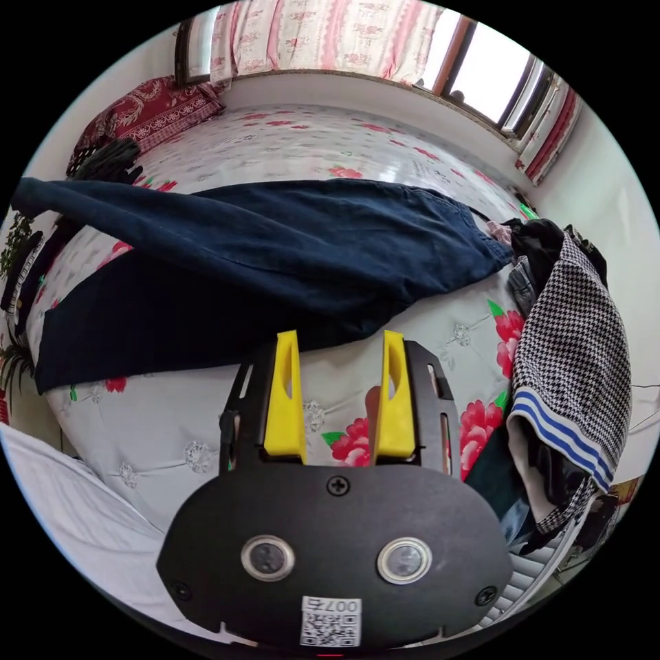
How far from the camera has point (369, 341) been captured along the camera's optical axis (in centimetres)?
26.9

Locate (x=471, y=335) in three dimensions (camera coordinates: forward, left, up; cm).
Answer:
(30.9, -26.8, 0.4)

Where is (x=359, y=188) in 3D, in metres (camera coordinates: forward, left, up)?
(0.345, -0.064, 0.325)

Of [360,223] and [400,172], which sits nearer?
[360,223]

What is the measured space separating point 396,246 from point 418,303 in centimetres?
10.5

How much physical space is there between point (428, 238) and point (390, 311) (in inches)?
7.78

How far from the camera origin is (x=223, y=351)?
0.734ft

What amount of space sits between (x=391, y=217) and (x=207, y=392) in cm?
41.7

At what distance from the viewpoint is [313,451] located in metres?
0.209

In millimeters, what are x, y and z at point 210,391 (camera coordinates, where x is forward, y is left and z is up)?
(211, 152, -68)

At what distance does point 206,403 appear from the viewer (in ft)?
0.675

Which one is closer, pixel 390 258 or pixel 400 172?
pixel 390 258

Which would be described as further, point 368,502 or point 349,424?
point 349,424

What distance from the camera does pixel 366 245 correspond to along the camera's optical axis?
289mm

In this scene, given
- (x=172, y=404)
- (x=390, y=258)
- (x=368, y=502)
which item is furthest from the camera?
(x=390, y=258)

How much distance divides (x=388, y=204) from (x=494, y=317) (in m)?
0.345

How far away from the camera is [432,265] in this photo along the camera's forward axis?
1.005 feet

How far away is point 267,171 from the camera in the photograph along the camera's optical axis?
1.380 ft

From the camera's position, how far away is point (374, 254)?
0.282m

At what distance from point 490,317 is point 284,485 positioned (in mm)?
475

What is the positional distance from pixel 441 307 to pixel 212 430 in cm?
40.6

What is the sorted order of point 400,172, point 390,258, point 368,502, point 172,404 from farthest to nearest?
point 400,172, point 390,258, point 172,404, point 368,502

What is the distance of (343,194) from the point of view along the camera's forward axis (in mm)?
335
